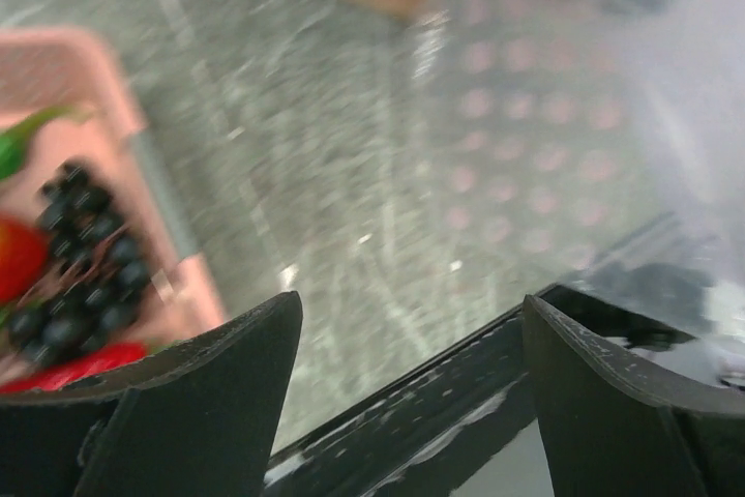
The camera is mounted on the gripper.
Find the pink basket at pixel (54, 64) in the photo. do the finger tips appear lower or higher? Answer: lower
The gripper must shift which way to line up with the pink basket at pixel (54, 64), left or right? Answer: left
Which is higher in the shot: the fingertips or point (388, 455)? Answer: the fingertips
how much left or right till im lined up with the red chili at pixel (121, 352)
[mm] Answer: 176 left
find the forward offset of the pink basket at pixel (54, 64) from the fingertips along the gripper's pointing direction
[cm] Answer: 17
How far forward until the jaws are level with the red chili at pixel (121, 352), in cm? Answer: 4
